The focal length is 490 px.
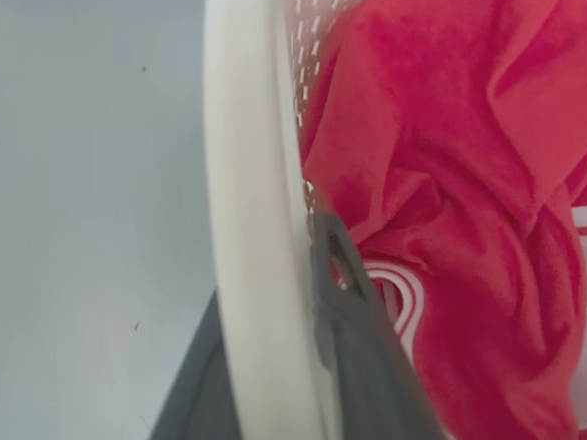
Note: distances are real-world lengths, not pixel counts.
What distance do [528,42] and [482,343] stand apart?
8.8 cm

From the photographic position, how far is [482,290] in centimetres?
14.0

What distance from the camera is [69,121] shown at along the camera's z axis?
0.22 meters

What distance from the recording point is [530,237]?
0.466 feet

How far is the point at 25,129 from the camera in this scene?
22.3 centimetres

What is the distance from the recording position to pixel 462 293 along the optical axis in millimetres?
142

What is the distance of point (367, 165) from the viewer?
5.26 inches

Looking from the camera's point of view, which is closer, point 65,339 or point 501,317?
point 501,317

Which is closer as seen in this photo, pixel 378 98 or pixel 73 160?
pixel 378 98

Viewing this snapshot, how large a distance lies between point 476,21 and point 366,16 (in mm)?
33

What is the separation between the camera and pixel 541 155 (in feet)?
0.44

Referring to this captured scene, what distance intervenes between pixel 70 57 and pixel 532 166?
0.20 m

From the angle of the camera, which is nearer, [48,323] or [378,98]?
[378,98]

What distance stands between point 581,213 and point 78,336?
20.2cm

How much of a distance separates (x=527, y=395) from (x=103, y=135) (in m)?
0.20

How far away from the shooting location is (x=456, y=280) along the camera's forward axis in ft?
0.47

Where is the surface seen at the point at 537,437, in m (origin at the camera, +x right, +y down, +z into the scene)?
(0.069, 0.061, 0.139)

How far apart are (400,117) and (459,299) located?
0.184 feet

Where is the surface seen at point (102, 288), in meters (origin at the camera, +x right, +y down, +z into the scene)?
(-0.084, 0.030, 0.219)

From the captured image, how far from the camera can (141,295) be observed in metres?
0.22

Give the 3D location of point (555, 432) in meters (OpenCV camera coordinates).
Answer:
(0.075, 0.061, 0.140)
